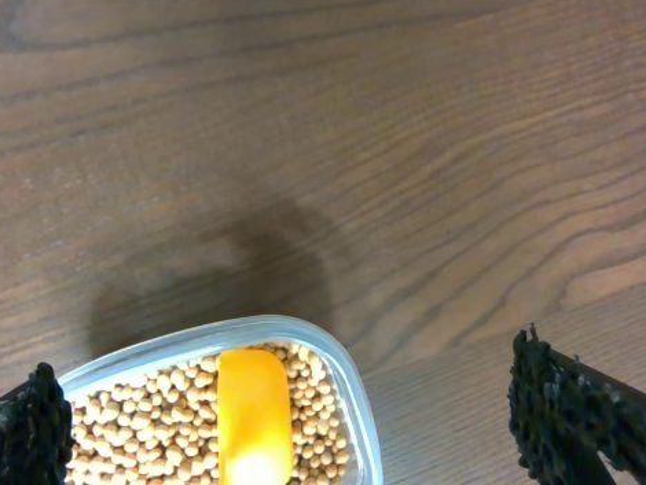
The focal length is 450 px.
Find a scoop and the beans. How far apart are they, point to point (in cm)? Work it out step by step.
Scoop: pixel (253, 416), depth ≈ 18.3 cm
Beans: pixel (153, 419), depth ≈ 21.0 cm
Offset in the image plane ≈ 5.0 cm
Depth offset = 21.0 - 18.3 = 2.7 cm
Distance = √(offset in the image plane² + depth offset²) = √(5.0² + 2.7²) = 5.7 cm
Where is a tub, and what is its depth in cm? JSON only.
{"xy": [348, 375], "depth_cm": 20.5}
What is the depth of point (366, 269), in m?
0.276
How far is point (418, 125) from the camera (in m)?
0.275
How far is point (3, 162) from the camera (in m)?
0.255
